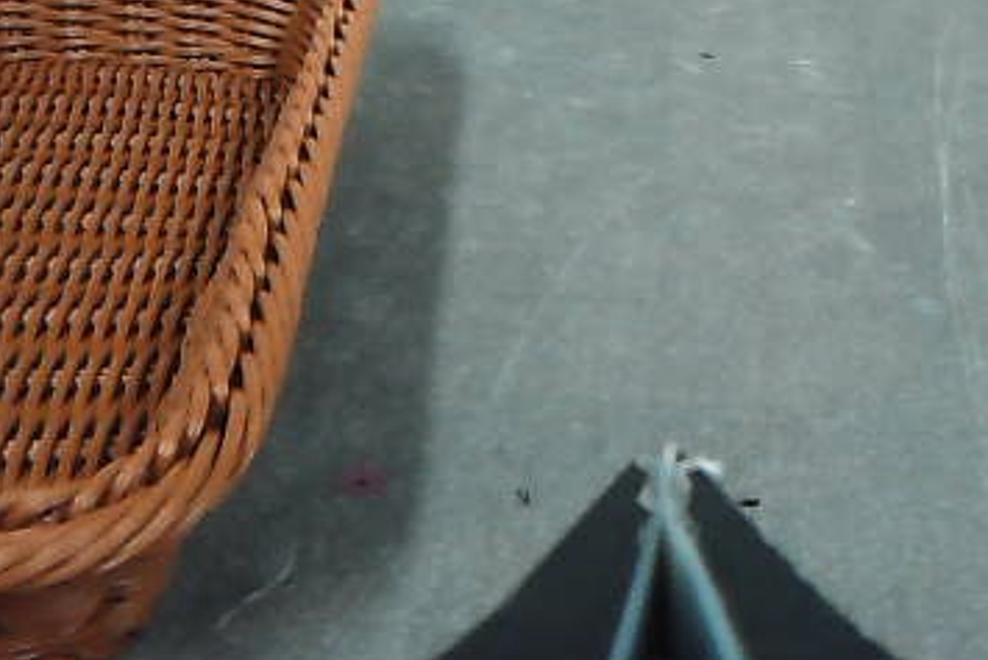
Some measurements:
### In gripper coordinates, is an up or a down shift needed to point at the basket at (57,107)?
down

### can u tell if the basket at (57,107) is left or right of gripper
left

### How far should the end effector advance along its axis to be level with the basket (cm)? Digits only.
26.3

